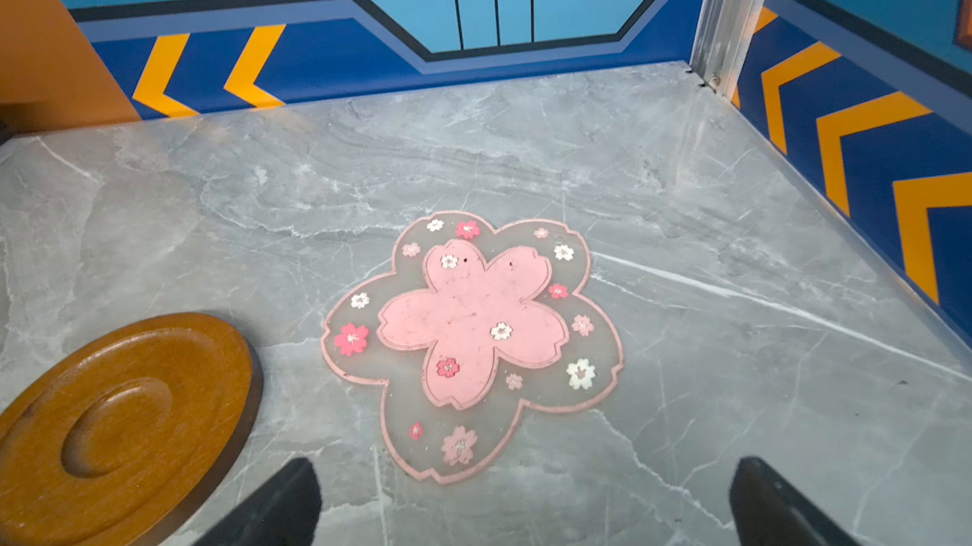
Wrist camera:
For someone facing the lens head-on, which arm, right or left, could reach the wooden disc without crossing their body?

right

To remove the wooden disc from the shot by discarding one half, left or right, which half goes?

left

